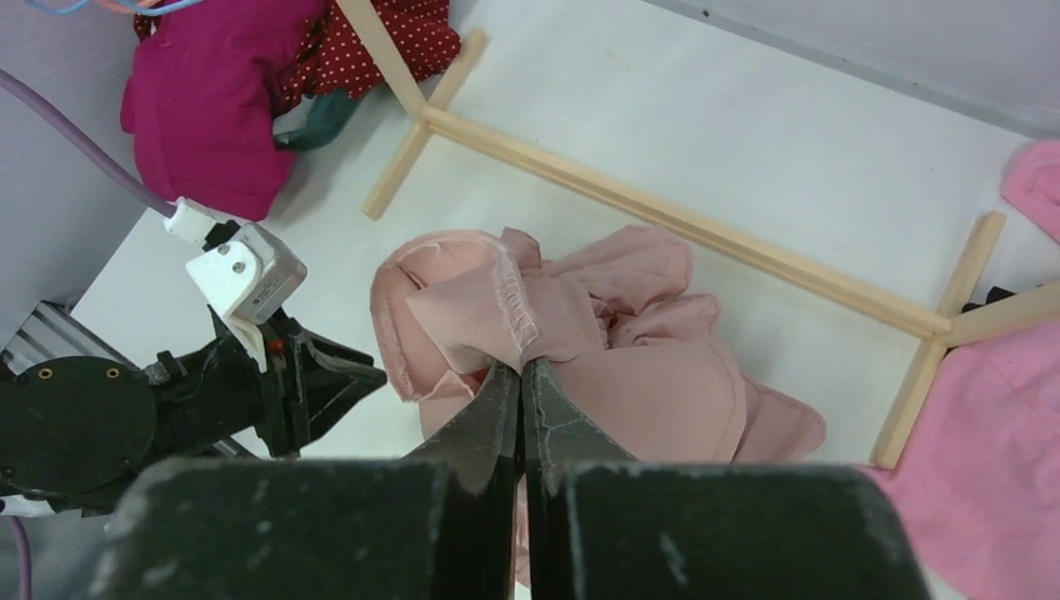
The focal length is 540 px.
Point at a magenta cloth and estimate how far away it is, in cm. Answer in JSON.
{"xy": [211, 63], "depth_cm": 57.0}
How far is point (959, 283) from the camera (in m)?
0.513
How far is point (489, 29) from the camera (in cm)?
69.3
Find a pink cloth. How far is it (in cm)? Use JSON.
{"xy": [973, 484], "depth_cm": 45.9}
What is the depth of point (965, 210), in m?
0.542
